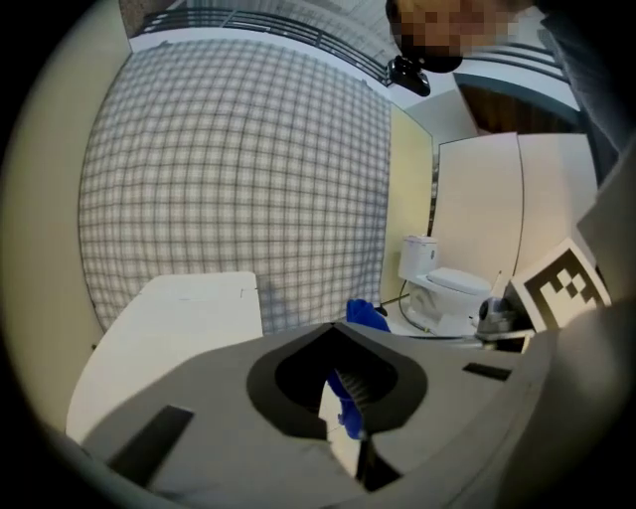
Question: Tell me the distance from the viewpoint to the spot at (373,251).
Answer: About 39.7in.

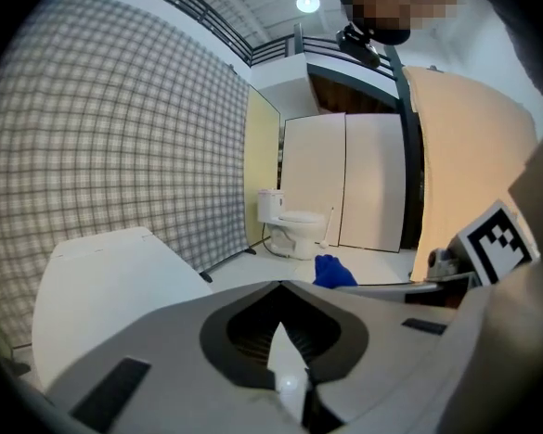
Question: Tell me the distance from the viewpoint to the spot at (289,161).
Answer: About 70.2in.

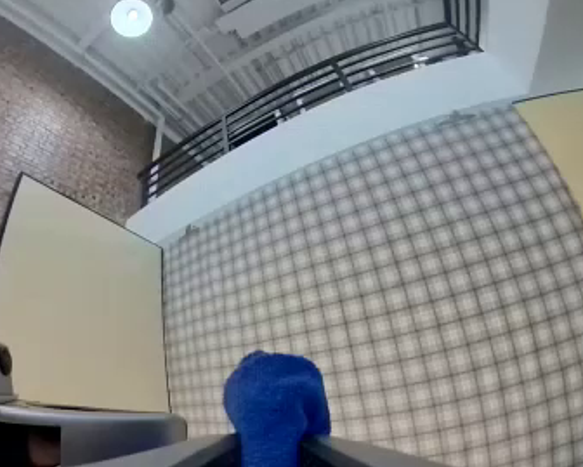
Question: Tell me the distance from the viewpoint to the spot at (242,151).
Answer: About 93.4in.

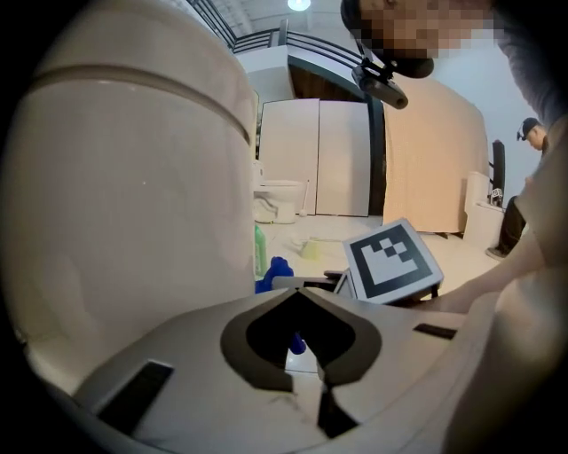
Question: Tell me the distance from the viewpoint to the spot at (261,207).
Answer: About 55.9in.

